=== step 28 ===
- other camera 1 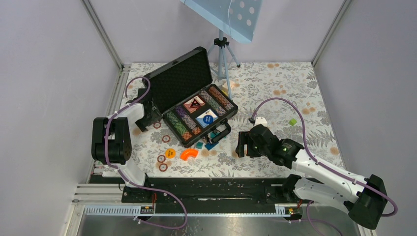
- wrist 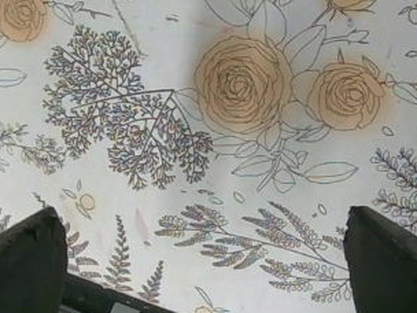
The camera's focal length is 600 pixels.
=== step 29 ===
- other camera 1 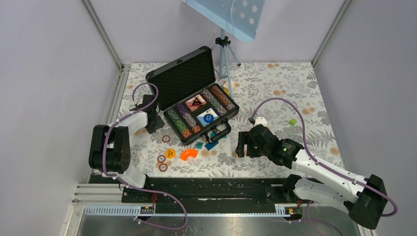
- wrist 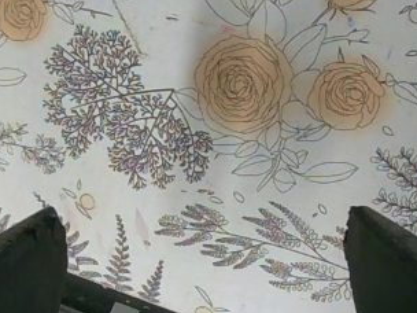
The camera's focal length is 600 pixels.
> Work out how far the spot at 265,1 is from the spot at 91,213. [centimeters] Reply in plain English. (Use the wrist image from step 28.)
As the crow flies, the spot at 265,1 to the spot at 91,213 is 12.3 cm.
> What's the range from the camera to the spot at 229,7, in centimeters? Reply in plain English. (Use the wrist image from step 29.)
The estimated depth of the spot at 229,7 from the camera is 23.2 cm.
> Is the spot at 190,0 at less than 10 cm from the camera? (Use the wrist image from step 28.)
no
